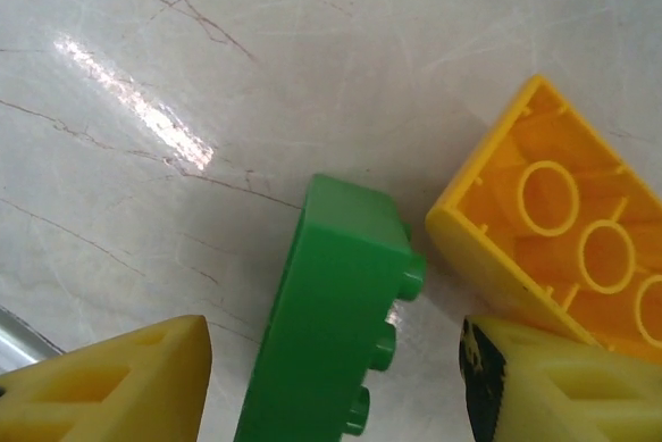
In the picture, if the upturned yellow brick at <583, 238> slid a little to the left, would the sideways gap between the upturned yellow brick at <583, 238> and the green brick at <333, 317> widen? no
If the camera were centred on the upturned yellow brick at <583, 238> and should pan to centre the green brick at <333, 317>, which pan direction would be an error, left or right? right
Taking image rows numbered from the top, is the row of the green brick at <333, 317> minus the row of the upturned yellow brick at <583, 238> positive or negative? positive
